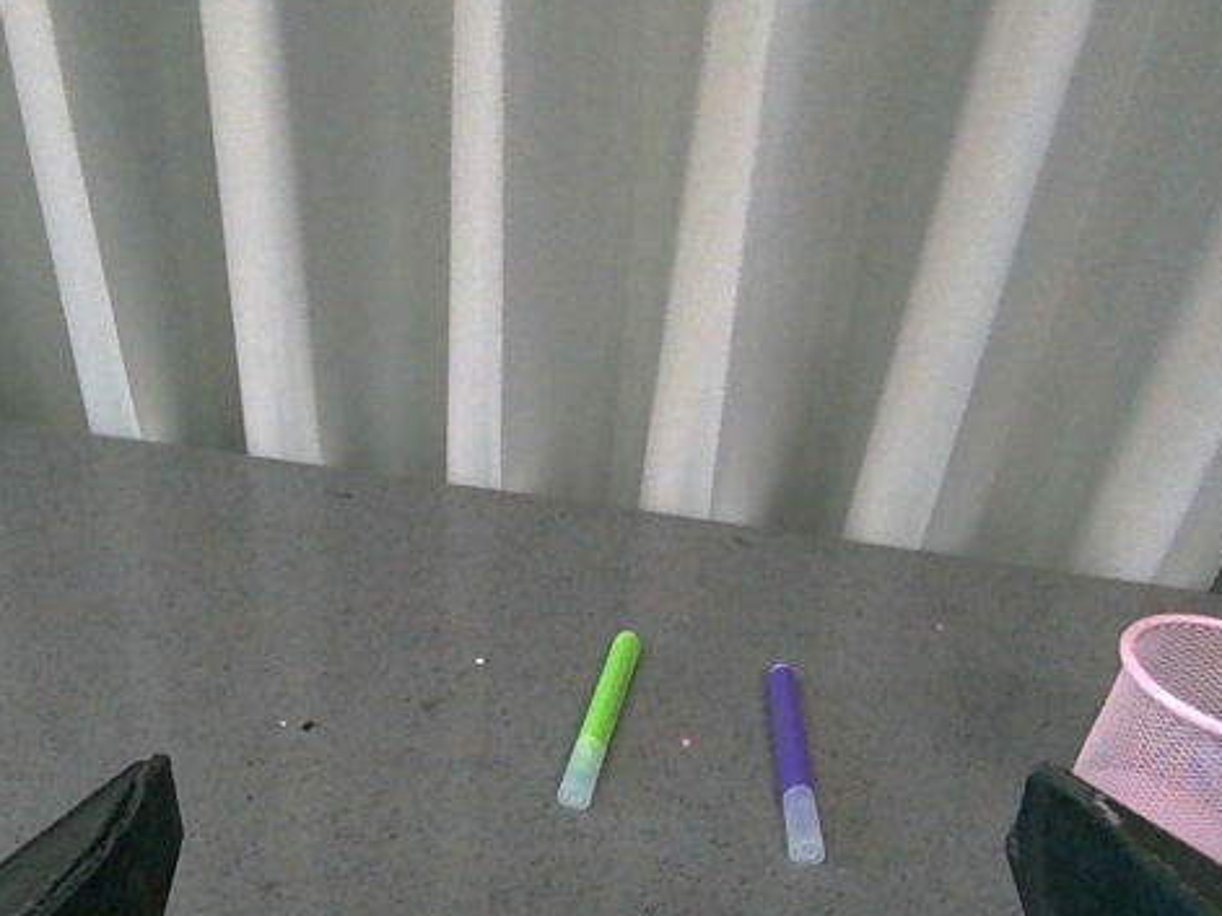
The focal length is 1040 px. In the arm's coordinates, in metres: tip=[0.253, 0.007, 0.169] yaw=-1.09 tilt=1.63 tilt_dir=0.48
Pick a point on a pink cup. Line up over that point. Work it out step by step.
Pink cup: at (1212, 740)
Spot straight below the gripper: below the picture
Error right in the picture: about 0.282 m
Error up in the picture: about 0.253 m
Picture right, in the arm's axes = (cos(yaw), sin(yaw)) = (cos(-1.09), sin(-1.09)) = (0.462, -0.887)
Picture up, in the arm's axes = (-sin(yaw), cos(yaw)) = (0.887, 0.462)
Move = error right * picture right + error up * picture up = 0.282 * (0.462, -0.887) + 0.253 * (0.887, 0.462) = (0.355, -0.133) m
Target = tip + move = (0.253, 0.007) + (0.355, -0.133) = (0.608, -0.126) m
Length of the move = sqrt(0.355^2 + (-0.133)^2) = 0.379 m
Lined up to begin with (within 0.02 m)? 0.379 >= 0.02, so no
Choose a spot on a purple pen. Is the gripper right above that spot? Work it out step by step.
Purple pen: at (792, 761)
Spot straight below the gripper: below the picture
Error right in the picture: about 0.143 m
Error up in the picture: about 0.327 m
Picture right, in the arm's axes = (cos(yaw), sin(yaw)) = (cos(-1.09), sin(-1.09)) = (0.462, -0.887)
Picture up, in the arm's axes = (-sin(yaw), cos(yaw)) = (0.887, 0.462)
Move = error right * picture right + error up * picture up = 0.143 * (0.462, -0.887) + 0.327 * (0.887, 0.462) = (0.356, 0.024) m
Target = tip + move = (0.253, 0.007) + (0.356, 0.024) = (0.609, 0.031) m
Length of the move = sqrt(0.356^2 + 0.024^2) = 0.357 m
Lined up (within 0.02 m)? 0.357 >= 0.02, so no
